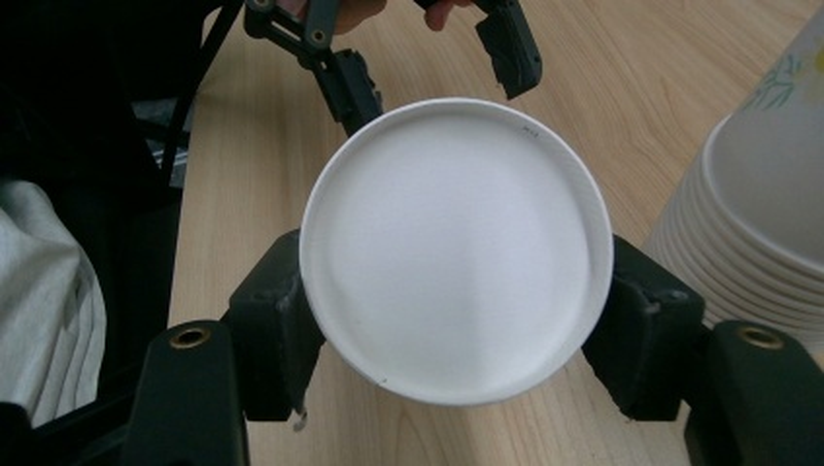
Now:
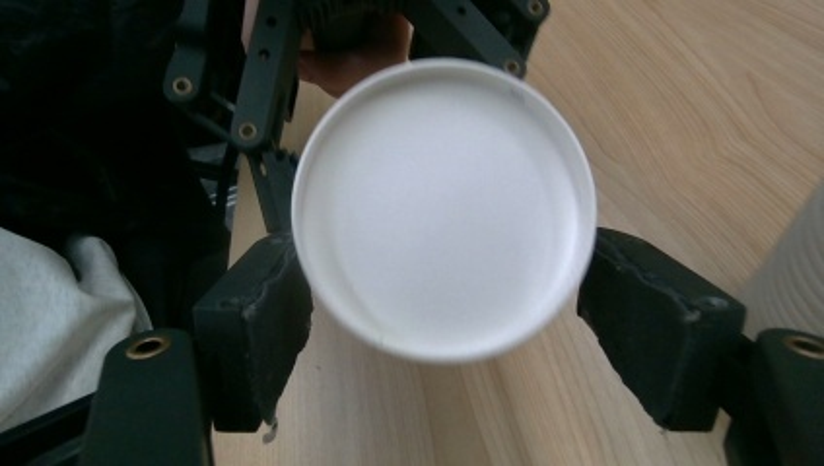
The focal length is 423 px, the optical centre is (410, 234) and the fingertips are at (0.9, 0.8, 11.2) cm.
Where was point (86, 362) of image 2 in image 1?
[27, 303]
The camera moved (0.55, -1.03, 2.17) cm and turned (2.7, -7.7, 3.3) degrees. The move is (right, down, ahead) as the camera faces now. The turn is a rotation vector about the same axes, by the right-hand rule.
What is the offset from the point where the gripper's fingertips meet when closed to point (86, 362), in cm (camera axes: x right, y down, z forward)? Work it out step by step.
In image 1: (27, 303)
Lens distortion: small
With the camera's turn undone = (27, 303) rotated by (-2.7, 7.7, -3.3) degrees = (121, 334)
Disparity in x = 121 - 86 = 35 px
Pixels from centre = 121 - 410 = -289 px
Depth = (focal length × move right - pixels from centre × move ahead) / disparity = (423 × 0.55 - (-289) × 2.17) / 35 = (232.65 - (-627.13)) / 35 = 859.78 / 35 = 24.6 cm
Right of the camera ≈ -19.0 cm
Down from the camera ≈ 7.5 cm
Offset = (right, down, depth) - fingertips = (-19.0, 7.5, 24.6) - (0.9, 0.8, 11.2) = (-19.9, 6.7, 13.4) cm
Between the fingers? no
